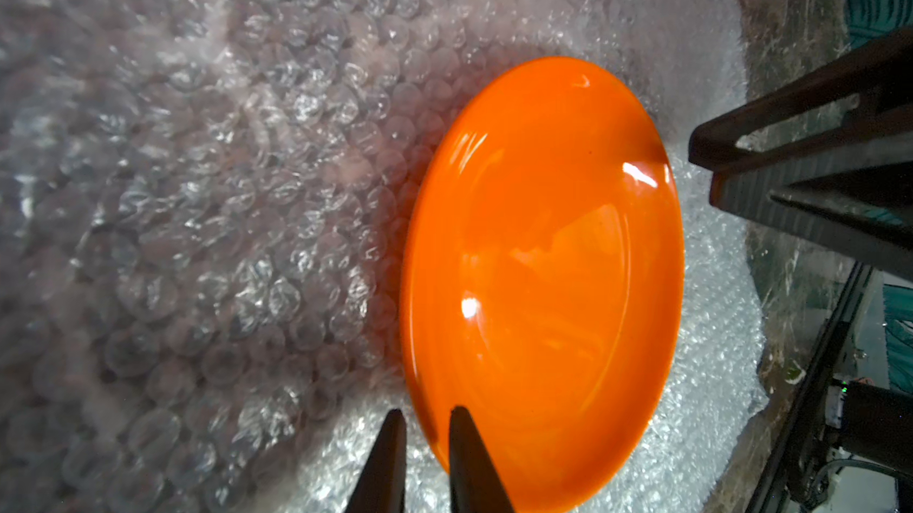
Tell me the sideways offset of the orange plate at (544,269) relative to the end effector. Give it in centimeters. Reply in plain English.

Estimate: 4.5 centimetres to the right.

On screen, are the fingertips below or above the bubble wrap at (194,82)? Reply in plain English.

The fingertips appear below the bubble wrap at (194,82) in the photo.

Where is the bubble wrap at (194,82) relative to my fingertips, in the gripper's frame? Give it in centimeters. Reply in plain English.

Go 5.6 centimetres to the left, 7.6 centimetres up and 3.0 centimetres forward.

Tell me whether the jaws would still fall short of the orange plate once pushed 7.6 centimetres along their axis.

No.

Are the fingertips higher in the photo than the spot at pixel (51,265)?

No.

